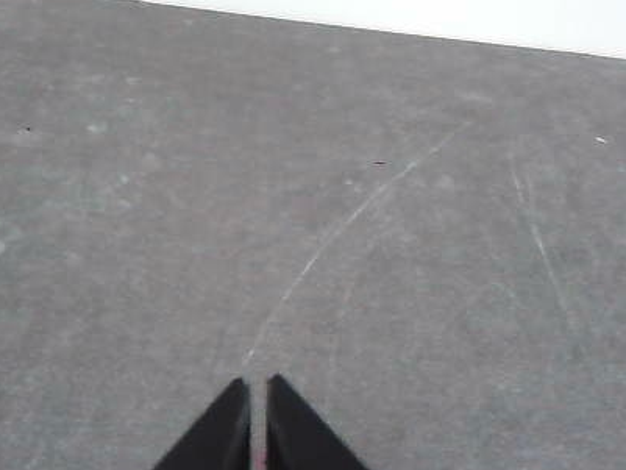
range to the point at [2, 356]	269 mm
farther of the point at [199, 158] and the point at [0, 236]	The point at [199, 158]
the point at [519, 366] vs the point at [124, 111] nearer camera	The point at [519, 366]
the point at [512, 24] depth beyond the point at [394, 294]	352 mm
